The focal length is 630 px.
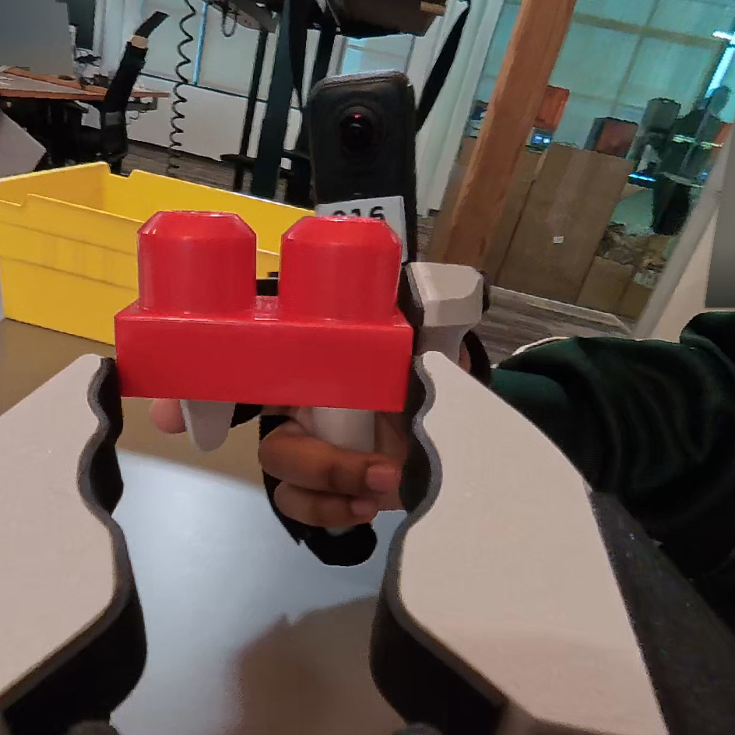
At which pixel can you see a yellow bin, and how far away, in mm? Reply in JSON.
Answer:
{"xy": [83, 243], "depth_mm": 424}

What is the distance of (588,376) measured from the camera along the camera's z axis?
364 millimetres

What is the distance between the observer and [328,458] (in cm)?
23.9

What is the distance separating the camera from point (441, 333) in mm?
167

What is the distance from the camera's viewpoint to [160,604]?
0.812ft

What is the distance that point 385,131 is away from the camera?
27.3cm

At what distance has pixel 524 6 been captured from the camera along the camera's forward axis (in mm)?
2718

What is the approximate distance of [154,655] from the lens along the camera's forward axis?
0.22 metres

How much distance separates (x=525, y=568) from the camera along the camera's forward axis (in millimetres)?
80

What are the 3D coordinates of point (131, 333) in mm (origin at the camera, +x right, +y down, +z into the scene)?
(-50, -7, 126)

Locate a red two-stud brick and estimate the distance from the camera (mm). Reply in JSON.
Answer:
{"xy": [261, 356], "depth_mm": 131}

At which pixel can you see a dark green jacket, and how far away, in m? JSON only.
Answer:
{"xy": [691, 469], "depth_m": 0.372}

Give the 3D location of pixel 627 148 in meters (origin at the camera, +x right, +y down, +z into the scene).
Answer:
(1.718, -1.479, 4.793)
